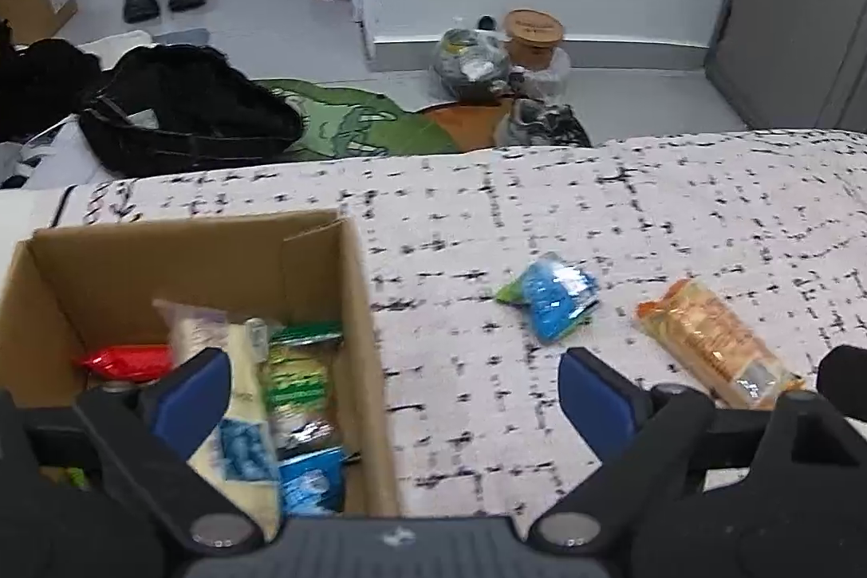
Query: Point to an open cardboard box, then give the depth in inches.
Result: <360, 320>, 8 inches
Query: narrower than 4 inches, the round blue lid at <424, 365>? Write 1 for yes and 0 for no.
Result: Not in the image.
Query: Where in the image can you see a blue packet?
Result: <549, 294>
